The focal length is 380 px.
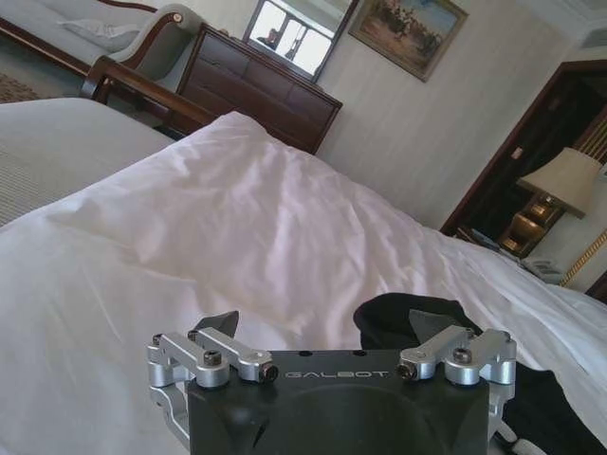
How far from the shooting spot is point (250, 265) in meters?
0.502

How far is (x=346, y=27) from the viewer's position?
9.827ft

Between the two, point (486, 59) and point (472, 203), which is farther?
point (472, 203)

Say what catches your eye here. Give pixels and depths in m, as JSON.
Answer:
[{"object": "clothes", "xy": [397, 320], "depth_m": 0.417}]

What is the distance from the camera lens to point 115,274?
1.017 feet

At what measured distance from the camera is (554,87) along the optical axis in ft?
10.148

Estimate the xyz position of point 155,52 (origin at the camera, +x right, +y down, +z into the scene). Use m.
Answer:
(-0.992, -1.190, 2.460)

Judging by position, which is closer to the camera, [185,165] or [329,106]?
[185,165]

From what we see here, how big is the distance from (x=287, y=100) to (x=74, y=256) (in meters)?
2.655

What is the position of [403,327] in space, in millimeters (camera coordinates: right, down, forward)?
(109, 105, 412)

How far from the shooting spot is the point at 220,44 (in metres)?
2.600

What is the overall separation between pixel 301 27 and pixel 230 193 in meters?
2.775

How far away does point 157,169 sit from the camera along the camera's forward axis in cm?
56.9

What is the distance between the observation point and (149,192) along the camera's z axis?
0.473 metres

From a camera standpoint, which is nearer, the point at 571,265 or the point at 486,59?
the point at 571,265

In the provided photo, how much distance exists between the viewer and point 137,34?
2.378m

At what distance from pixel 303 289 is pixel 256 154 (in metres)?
0.612

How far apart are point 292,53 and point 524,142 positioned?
2.133m
